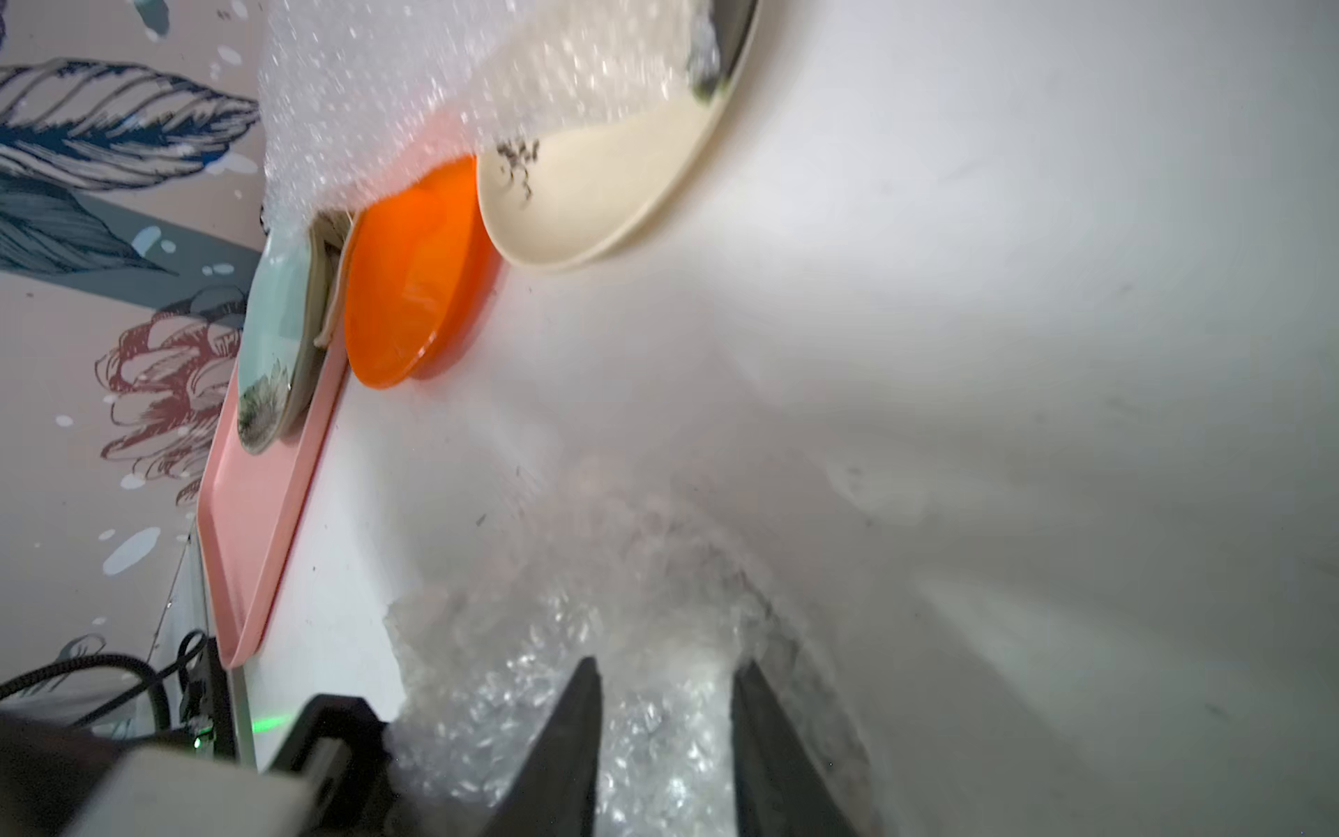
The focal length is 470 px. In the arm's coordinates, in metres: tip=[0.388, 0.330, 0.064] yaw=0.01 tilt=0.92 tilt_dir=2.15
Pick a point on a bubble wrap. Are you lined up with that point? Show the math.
Bubble wrap: at (397, 85)
Where the gripper would land, going straight down: (753, 651)
Gap right in the picture ≈ -0.165 m
Gap up in the picture ≈ 0.239 m
Picture right, in the arm's axes = (cos(yaw), sin(yaw)) = (cos(0.01), sin(0.01)) = (1.000, 0.010)
Picture up, in the arm's axes = (-sin(yaw), cos(yaw)) = (-0.010, 1.000)
Move = gap right × picture right + gap up × picture up = -0.165 × (1.000, 0.010) + 0.239 × (-0.010, 1.000) = (-0.167, 0.237) m
Target = tip + move = (0.388, 0.330) + (-0.167, 0.237) = (0.221, 0.567) m
Distance to move = √((-0.167)² + 0.237²) = 0.290 m
Lined up (within 0.02 m)? 0.290 ≥ 0.02, so no
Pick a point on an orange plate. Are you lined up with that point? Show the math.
Orange plate: at (420, 259)
Where the gripper would land, going straight down: (753, 651)
Gap right in the picture ≈ -0.204 m
Gap up in the picture ≈ 0.180 m
Picture right, in the arm's axes = (cos(yaw), sin(yaw)) = (cos(0.01), sin(0.01)) = (1.000, 0.010)
Picture up, in the arm's axes = (-sin(yaw), cos(yaw)) = (-0.010, 1.000)
Move = gap right × picture right + gap up × picture up = -0.204 × (1.000, 0.010) + 0.180 × (-0.010, 1.000) = (-0.206, 0.178) m
Target = tip + move = (0.388, 0.330) + (-0.206, 0.178) = (0.182, 0.508) m
Distance to move = √((-0.206)² + 0.178²) = 0.272 m
Lined up (within 0.02 m)? 0.272 ≥ 0.02, so no
